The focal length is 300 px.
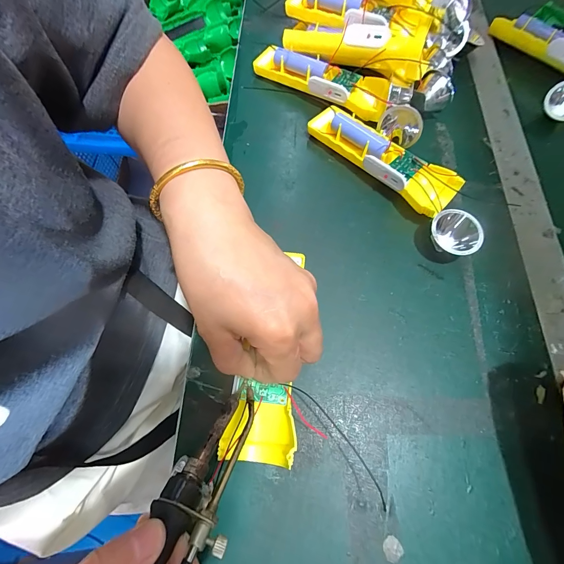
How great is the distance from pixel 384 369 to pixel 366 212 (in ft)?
0.502

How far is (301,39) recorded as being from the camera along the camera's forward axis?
34.6 cm

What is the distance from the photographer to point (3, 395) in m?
0.177

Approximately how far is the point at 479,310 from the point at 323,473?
0.193 metres

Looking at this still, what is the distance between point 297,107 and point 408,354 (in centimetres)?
30.2

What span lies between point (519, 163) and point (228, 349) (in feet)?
1.206

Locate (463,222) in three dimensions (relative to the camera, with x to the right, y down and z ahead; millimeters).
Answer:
(165, -54, 273)

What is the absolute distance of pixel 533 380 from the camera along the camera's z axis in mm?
246

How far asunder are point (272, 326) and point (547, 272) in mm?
286

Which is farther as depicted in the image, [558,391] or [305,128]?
[305,128]

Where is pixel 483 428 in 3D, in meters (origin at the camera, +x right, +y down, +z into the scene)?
(0.157, 0.114, 0.233)

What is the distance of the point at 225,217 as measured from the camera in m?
0.169

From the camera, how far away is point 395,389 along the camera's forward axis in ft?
0.797

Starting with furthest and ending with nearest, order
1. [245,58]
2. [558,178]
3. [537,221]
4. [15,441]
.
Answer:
[558,178] > [245,58] > [537,221] > [15,441]

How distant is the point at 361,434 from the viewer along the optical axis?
0.759 ft

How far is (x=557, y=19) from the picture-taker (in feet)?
1.371

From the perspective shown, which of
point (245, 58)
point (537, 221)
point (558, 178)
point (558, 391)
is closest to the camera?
point (558, 391)

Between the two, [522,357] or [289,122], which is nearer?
[522,357]

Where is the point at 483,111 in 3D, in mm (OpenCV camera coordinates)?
(245, -207, 365)

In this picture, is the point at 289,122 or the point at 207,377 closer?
the point at 207,377

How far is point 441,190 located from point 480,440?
218 millimetres

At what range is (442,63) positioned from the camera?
342 mm

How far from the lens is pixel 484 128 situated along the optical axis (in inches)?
13.86
